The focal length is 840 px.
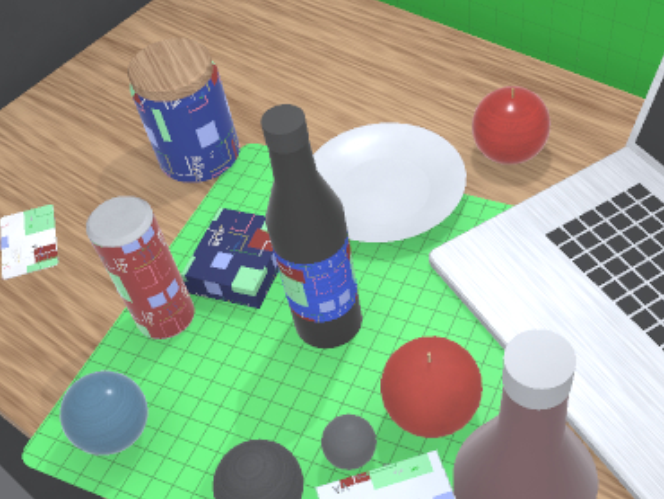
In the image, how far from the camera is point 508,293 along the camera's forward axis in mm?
727

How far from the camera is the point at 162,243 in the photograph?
693 millimetres

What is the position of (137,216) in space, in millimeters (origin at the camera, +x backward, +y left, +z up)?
(-671, 151, 25)

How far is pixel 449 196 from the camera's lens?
807mm

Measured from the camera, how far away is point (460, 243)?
771 mm

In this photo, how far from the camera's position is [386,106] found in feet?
3.039

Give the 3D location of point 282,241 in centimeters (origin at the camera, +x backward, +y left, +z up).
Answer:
(-62.9, 3.6, 0.6)

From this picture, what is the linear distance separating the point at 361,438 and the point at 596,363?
204 mm

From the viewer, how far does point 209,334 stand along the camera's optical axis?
0.755 metres

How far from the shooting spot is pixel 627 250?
74.1 cm

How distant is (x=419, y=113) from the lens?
0.912 m

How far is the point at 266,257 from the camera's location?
0.768 m

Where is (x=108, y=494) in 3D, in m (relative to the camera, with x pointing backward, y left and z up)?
(-0.665, 0.177, -0.194)
